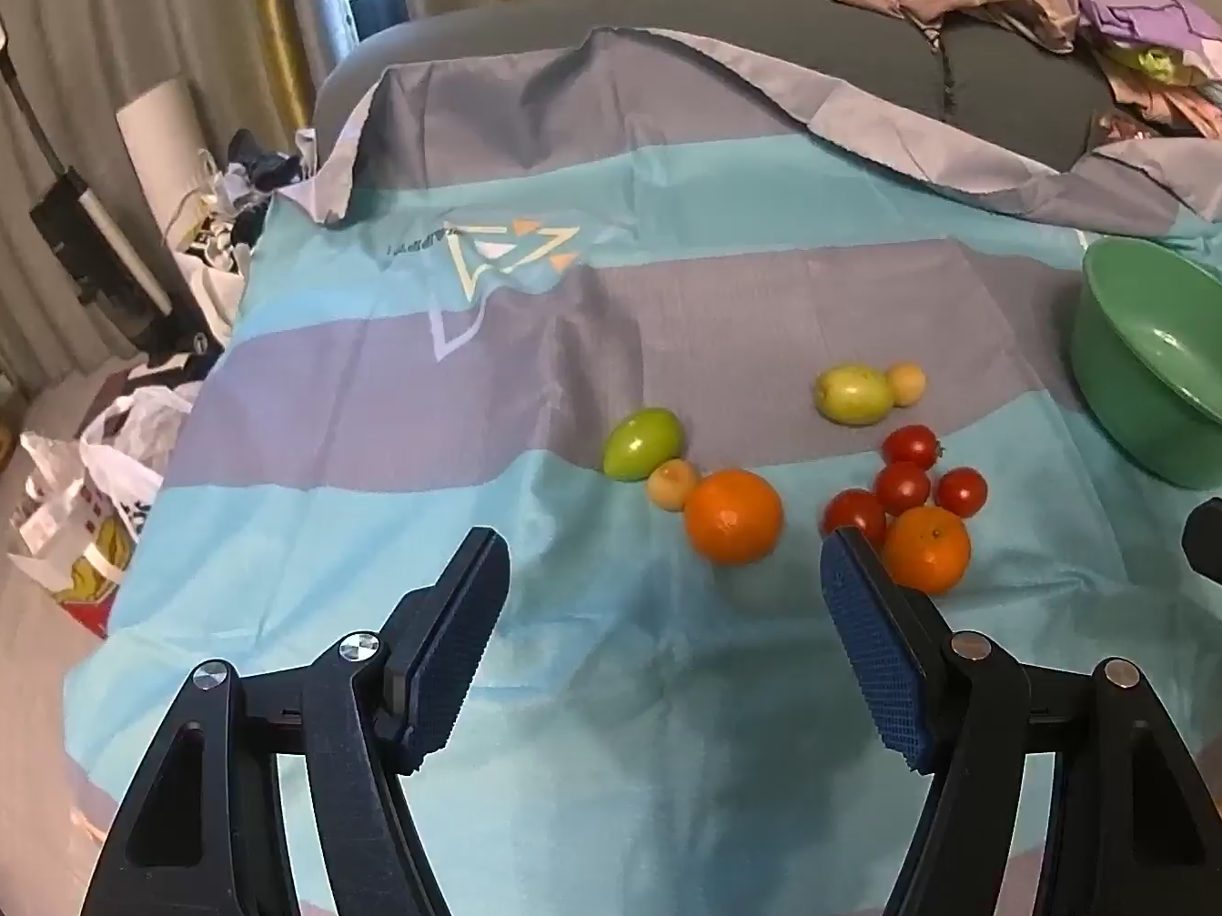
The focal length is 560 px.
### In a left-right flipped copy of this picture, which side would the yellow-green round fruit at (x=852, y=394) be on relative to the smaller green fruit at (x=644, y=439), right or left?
left

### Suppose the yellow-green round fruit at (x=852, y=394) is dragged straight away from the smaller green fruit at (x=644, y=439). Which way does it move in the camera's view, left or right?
right

